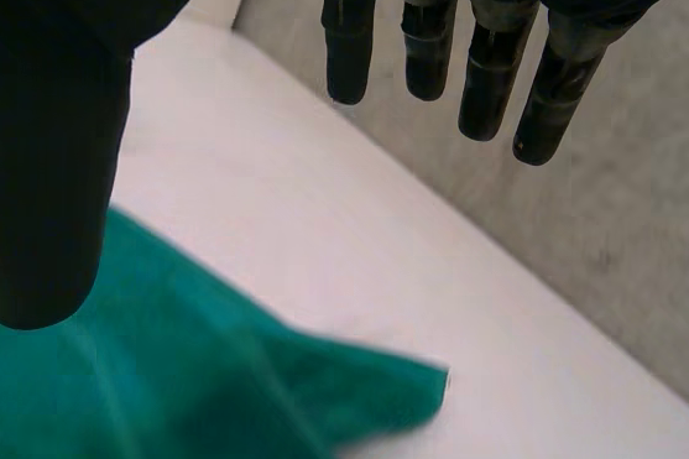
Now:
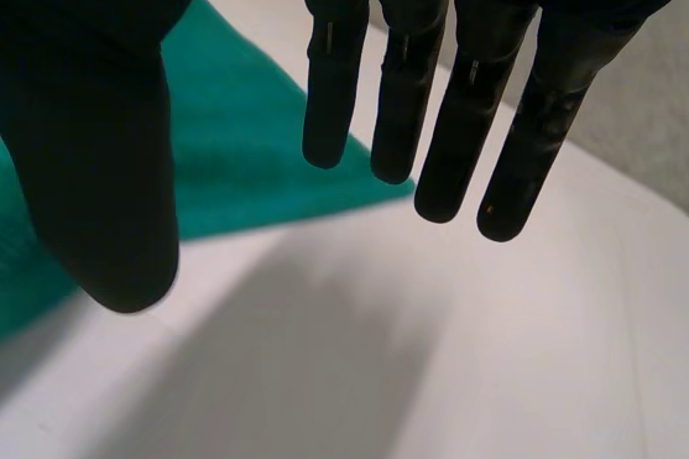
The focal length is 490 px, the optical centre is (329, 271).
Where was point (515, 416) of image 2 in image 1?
out of view
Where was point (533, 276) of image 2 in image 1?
out of view
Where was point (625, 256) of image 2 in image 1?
out of view
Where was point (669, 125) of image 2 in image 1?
out of view
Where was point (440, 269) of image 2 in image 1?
out of view
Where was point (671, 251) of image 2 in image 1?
out of view
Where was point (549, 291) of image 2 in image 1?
out of view
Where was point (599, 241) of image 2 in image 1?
out of view
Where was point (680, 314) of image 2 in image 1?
out of view
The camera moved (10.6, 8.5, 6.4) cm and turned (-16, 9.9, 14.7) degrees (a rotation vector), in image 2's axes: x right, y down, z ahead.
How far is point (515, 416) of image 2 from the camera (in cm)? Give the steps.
In image 1: out of view, so can't triangulate
Estimated depth ≈ 23.3 cm
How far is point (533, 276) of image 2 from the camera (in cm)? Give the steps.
In image 1: out of view, so can't triangulate
Estimated depth ≈ 32.5 cm
